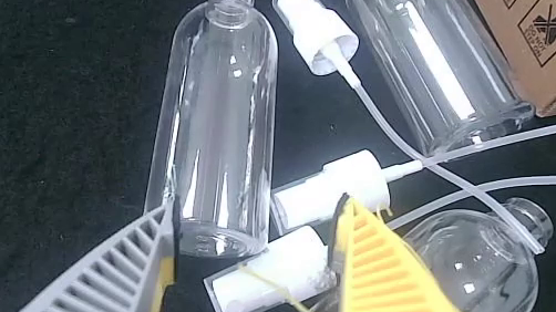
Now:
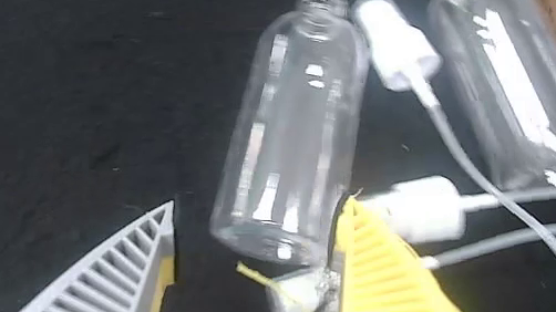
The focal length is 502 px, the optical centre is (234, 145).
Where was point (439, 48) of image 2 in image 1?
[354, 27]
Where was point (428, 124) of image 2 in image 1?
[353, 102]
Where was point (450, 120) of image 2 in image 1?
[371, 95]
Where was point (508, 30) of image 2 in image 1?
[419, 2]
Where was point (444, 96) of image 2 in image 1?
[364, 74]
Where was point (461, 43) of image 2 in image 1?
[375, 20]
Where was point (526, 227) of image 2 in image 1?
[455, 191]
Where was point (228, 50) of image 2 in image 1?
[148, 49]
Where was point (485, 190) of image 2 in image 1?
[411, 158]
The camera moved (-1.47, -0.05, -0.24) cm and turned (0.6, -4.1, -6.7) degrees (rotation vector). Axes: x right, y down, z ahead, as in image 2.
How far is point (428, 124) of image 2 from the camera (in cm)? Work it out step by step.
Same point in image 1: (353, 102)
Lens distortion: small
Corrected for the turn = (353, 102) rotated by (-0.6, 4.1, 6.7) degrees = (396, 123)
Parallax in x = 396 − 428 = -32 px
Pixels from centre = 396 − 234 = 162 px
Depth = (focal length × move right − pixels from centre × move ahead) / parallax = (502 × (-1.47) − 162 × (-0.24)) / (-32) = (-737.94 − (-38.88)) / (-32) = -699.06 / (-32) = 21.8 cm
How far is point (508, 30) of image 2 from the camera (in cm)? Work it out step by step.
Same point in image 1: (419, 2)
Lens distortion: small
Corrected for the turn = (419, 2) rotated by (-0.6, 4.1, 6.7) degrees = (476, 29)
Parallax in x = 476 − 508 = -32 px
Pixels from centre = 476 − 234 = 242 px
Depth = (focal length × move right − pixels from centre × move ahead) / parallax = (502 × (-1.47) − 242 × (-0.24)) / (-32) = (-737.94 − (-58.08)) / (-32) = -679.86 / (-32) = 21.2 cm
